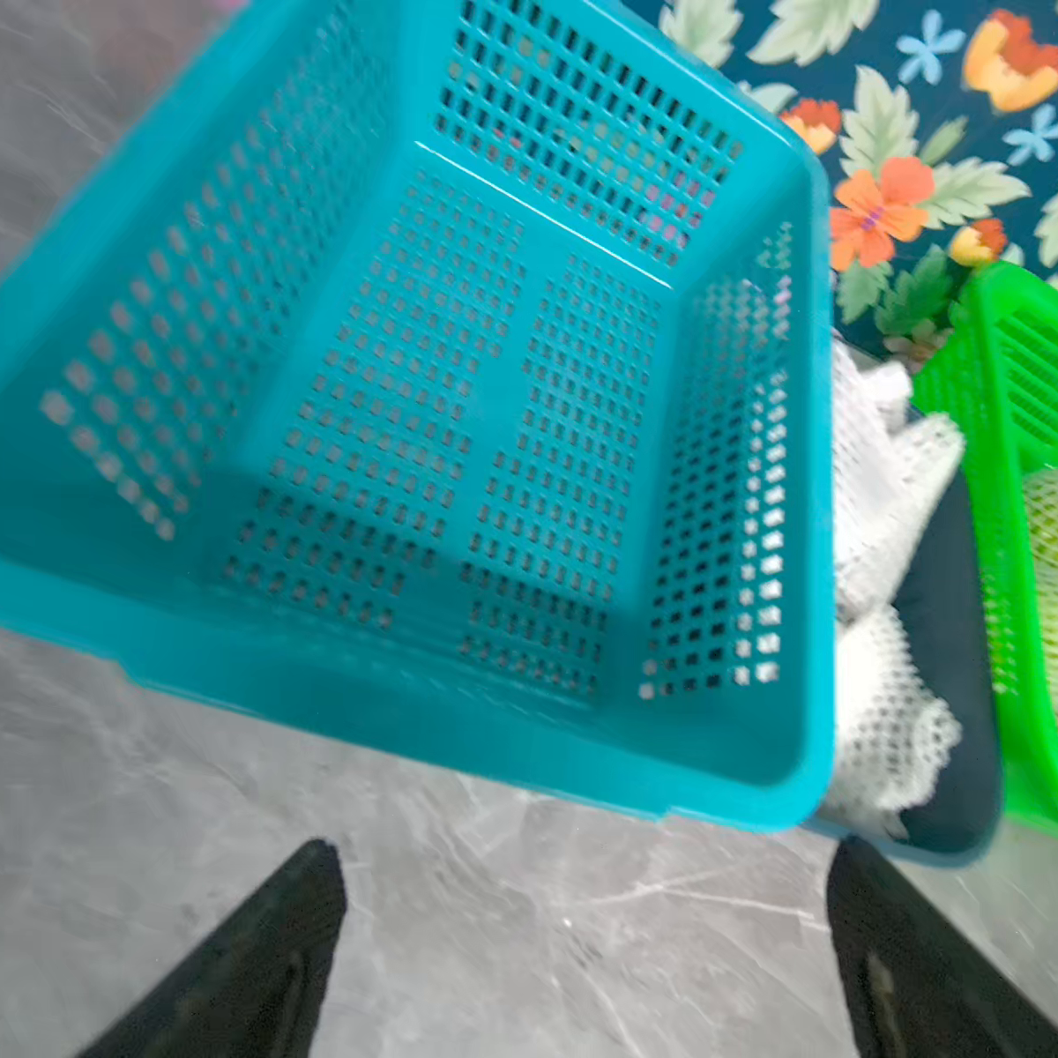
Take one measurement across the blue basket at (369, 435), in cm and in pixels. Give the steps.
Physical size ≈ 25.6 cm
Opposite edges: (28, 256), (828, 461)
Apparent size = √((828 - 28)² + (461 - 256)²) = 826 px
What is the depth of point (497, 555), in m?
0.281
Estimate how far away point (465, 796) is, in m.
0.244
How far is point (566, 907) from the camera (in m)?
0.245
